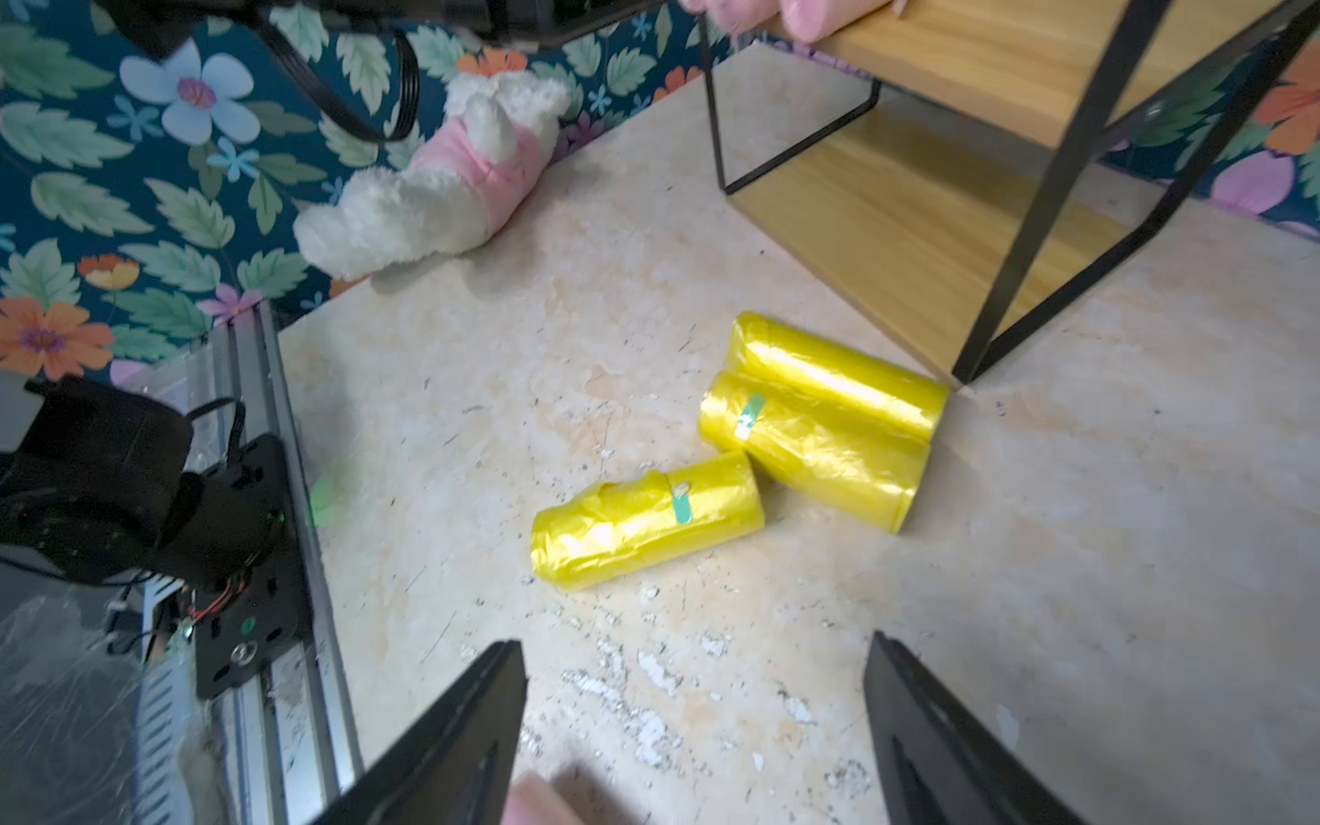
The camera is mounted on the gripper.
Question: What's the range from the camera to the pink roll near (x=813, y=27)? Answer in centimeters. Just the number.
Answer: 25.0

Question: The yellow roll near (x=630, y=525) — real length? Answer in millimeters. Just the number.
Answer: 136

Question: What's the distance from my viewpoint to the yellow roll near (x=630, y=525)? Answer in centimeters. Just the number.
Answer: 26.8

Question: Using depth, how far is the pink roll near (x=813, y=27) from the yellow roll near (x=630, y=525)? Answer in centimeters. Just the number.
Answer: 27.6

